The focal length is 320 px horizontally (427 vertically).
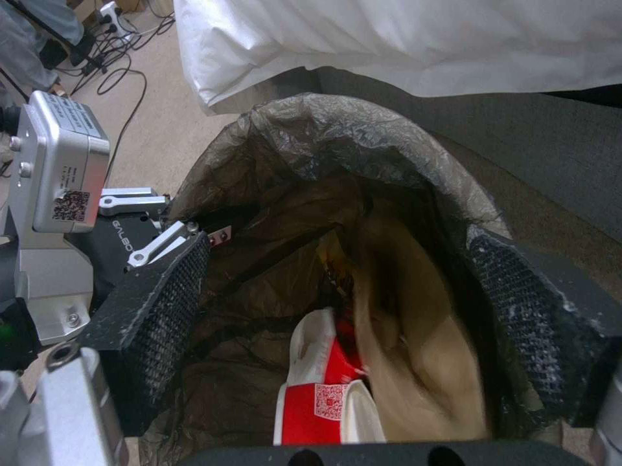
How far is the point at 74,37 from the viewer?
1757 mm

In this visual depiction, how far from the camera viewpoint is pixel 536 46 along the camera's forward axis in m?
0.304

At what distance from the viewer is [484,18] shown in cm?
30.8

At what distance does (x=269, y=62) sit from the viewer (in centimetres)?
67.6

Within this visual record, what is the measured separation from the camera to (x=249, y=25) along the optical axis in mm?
602

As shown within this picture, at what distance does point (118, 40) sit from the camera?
5.518 ft

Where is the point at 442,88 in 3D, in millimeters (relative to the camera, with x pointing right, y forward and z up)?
(165, 394, 138)

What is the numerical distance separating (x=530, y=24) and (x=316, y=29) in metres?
0.306

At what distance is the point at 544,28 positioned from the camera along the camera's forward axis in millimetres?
285

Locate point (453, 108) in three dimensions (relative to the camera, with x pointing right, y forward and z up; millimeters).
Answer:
(276, 606, 183)

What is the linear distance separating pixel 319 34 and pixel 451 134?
12.79 inches

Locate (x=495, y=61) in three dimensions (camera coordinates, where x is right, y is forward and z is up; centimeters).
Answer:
(20.0, 33.7, 14.1)

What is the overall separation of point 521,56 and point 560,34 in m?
0.041

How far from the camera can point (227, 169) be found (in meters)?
0.210

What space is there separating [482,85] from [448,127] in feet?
0.963

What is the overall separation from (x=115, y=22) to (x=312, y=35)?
1652 mm

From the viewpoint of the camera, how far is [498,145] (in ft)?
1.865
